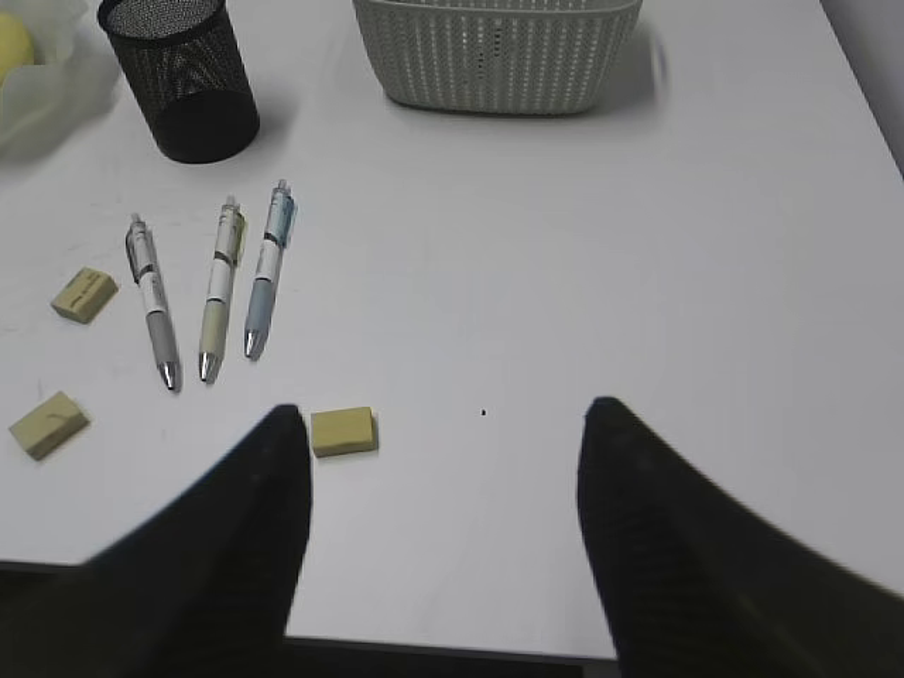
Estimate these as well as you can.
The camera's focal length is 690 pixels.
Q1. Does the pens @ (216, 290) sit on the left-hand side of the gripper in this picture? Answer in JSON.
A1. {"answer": true}

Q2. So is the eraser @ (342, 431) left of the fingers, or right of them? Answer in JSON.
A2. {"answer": "left"}

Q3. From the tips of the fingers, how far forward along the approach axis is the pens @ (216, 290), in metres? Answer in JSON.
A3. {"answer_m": 0.296}

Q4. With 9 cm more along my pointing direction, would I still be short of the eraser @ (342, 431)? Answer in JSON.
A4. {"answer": true}

